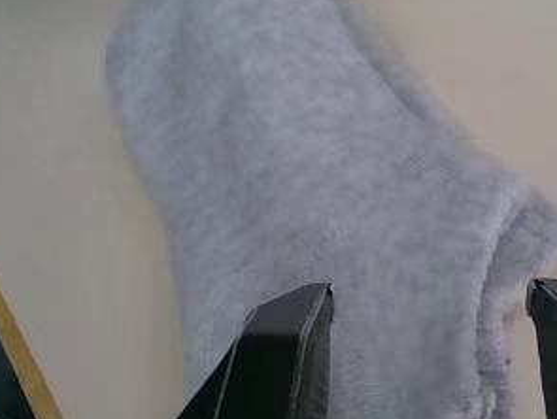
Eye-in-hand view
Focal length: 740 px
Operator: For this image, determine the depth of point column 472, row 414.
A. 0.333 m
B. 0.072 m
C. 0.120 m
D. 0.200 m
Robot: C
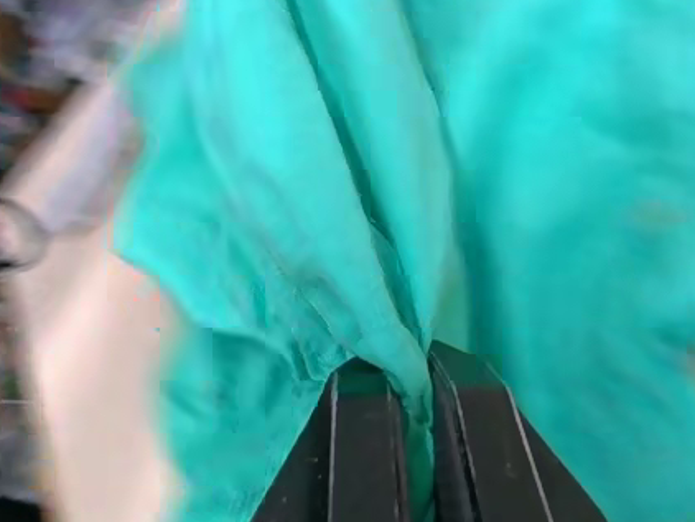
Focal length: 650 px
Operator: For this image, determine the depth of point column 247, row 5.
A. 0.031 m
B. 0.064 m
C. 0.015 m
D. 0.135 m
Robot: D
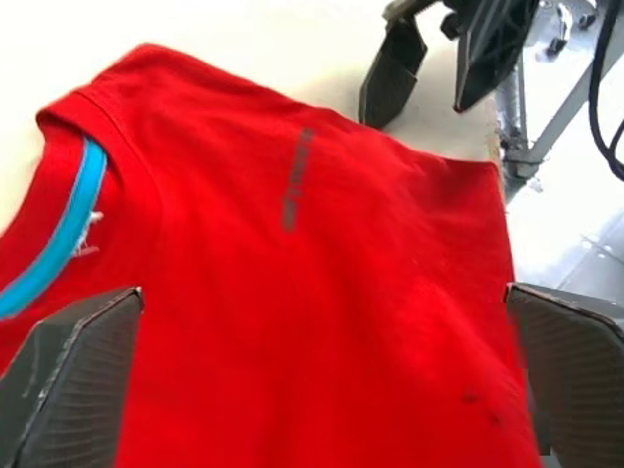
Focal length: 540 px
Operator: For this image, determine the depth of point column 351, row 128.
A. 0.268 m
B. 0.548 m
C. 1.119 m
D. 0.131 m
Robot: A
